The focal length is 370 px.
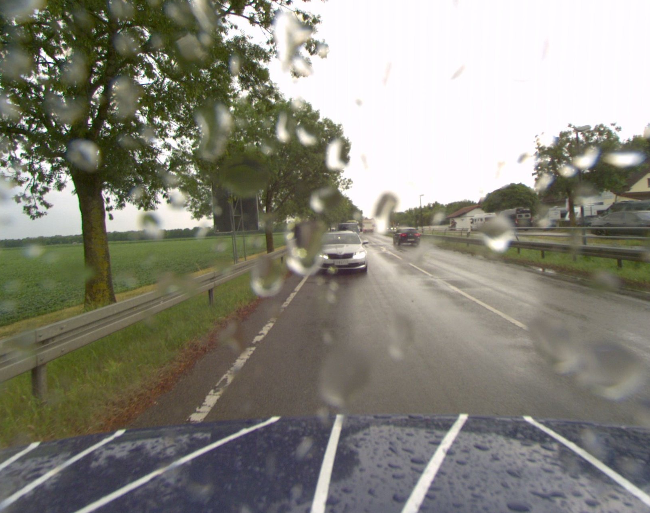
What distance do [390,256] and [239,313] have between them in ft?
44.2

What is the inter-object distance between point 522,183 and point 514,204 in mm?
4450

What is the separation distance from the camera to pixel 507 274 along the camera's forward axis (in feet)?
36.8

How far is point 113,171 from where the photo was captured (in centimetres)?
792

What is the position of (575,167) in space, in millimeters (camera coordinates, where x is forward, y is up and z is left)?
(32881, 8420, -23659)

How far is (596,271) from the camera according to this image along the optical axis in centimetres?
1030

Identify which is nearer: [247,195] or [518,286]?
[518,286]

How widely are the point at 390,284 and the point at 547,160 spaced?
2910 cm

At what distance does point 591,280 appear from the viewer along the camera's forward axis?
9517 mm

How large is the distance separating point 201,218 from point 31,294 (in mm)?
10629

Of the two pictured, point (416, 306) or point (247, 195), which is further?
point (247, 195)

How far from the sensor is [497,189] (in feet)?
177

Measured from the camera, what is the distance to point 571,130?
32.2 metres

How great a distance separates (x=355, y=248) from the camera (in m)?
12.5

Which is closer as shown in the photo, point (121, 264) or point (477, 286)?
point (477, 286)

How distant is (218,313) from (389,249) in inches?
757

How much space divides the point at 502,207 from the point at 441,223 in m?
25.4

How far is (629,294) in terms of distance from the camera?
8323 millimetres

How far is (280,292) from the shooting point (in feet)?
31.8

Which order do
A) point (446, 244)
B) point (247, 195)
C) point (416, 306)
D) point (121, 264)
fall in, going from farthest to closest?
point (121, 264) → point (446, 244) → point (247, 195) → point (416, 306)

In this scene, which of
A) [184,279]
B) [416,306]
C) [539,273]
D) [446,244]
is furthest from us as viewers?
[446,244]

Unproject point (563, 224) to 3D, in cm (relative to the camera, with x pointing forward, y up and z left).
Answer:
(3809, 354, -2577)

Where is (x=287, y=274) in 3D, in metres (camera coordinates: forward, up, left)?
(12.68, -0.57, 1.24)
